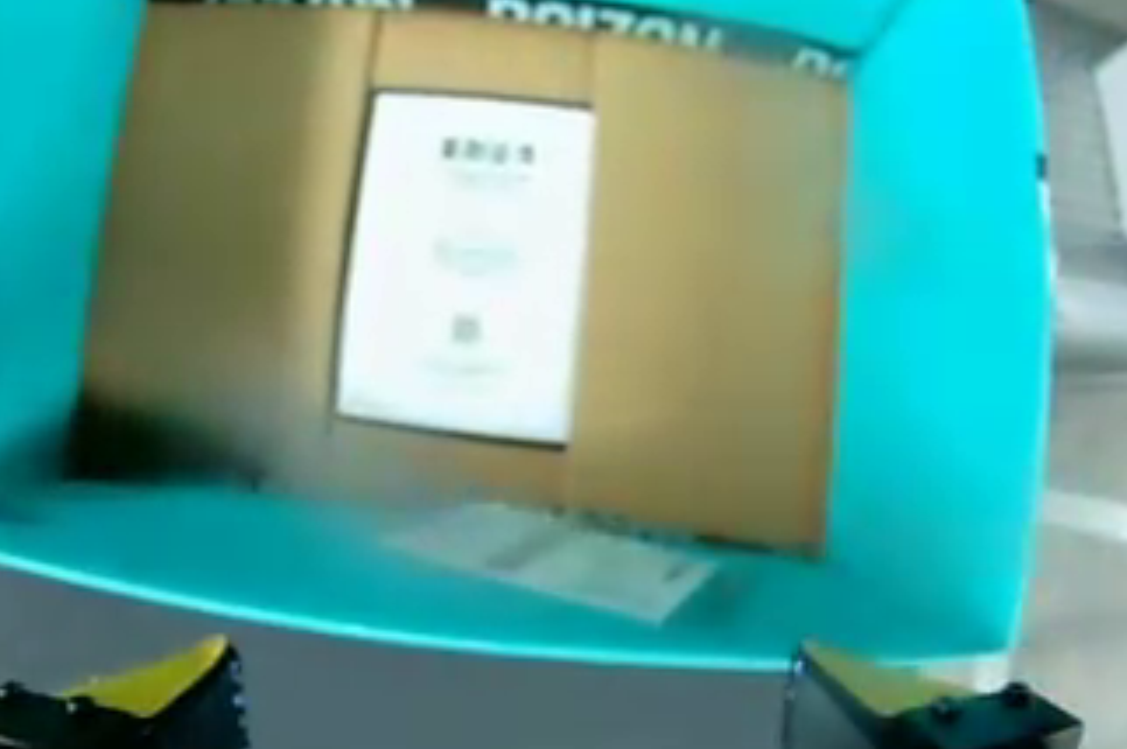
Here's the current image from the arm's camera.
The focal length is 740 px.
Judging by the image, how wide do you think the white paper sheet is? Roughly is fine.
Answer: Approx. 11 cm.
the depth at the white paper sheet? Roughly is fine.
Answer: Approx. 34 cm.
What is the longest dimension of the white paper sheet? Roughly is fine.
Answer: Approx. 16 cm.
